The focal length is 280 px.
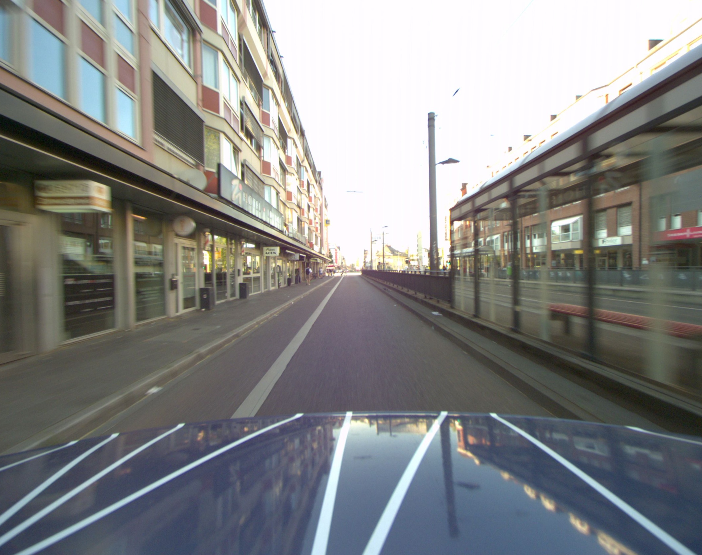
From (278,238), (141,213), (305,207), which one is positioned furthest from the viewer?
(305,207)

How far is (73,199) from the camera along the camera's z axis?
14.5 feet

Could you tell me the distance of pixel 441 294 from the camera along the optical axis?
7895 mm

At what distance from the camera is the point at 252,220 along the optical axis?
1138 centimetres

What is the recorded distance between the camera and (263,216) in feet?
43.2

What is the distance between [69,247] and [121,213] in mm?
1269

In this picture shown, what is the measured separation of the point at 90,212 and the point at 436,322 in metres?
7.34

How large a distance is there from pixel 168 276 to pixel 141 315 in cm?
123

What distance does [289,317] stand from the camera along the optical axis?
962 cm

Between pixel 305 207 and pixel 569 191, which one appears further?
pixel 305 207

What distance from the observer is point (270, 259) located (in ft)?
59.6

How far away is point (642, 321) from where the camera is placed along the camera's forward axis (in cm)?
723

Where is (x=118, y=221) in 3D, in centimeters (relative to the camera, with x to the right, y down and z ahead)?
(-515, -125, 616)

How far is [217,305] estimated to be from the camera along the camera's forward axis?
10.9 metres

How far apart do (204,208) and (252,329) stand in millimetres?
3614

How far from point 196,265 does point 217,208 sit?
227 centimetres

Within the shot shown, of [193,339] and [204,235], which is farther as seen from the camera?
[204,235]

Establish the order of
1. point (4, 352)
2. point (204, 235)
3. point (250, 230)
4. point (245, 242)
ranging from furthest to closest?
point (245, 242), point (250, 230), point (204, 235), point (4, 352)

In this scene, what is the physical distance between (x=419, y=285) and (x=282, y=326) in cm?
511

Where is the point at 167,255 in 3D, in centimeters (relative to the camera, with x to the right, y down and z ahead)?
(-519, -64, 791)

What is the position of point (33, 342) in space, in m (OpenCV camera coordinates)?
(-5.13, 1.04, 4.53)

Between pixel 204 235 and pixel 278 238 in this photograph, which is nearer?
pixel 204 235

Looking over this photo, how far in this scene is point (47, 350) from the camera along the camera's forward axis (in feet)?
15.5
